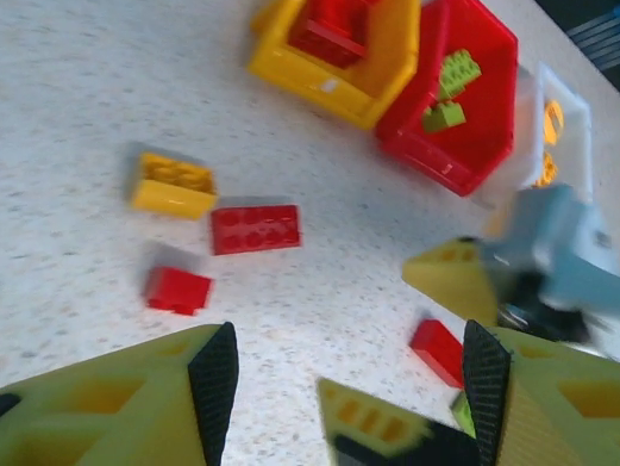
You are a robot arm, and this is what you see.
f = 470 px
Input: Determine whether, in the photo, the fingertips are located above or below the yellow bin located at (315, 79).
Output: below
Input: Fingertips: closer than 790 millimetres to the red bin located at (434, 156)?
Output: yes
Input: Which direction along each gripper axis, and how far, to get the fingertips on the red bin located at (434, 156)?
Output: right: 76 millimetres, down: 105 millimetres and forward: 328 millimetres
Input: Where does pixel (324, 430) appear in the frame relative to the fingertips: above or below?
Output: below
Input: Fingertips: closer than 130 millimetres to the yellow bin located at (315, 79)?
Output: no
